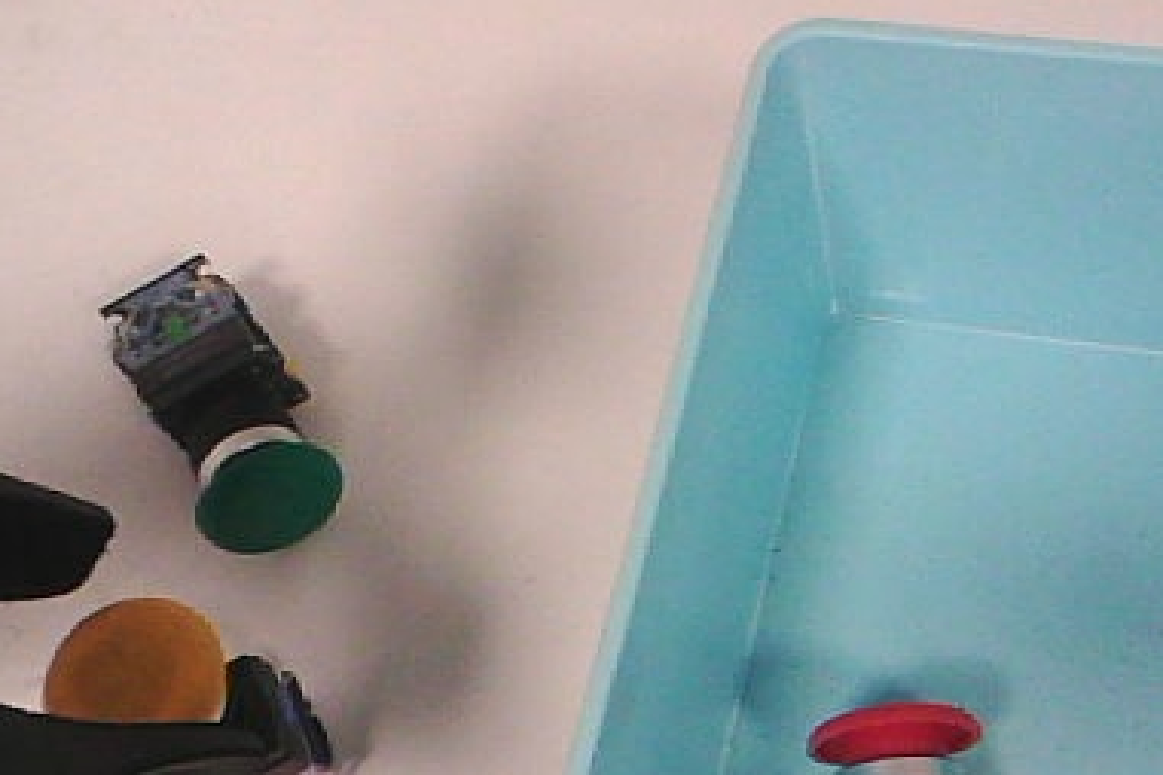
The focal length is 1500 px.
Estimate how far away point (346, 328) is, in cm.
43.5
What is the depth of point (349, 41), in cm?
47.1
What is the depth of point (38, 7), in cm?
49.5
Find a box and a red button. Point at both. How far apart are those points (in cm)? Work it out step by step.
Box: at (1158, 413), depth ≈ 38.0 cm
Red button: at (908, 727), depth ≈ 32.9 cm
Difference in the image plane ≈ 10.4 cm
Depth difference = 38.0 − 32.9 = 5.1 cm
Straight-line distance = √(difference in the image plane² + depth difference²) = √(10.4² + 5.1²) = 11.6 cm
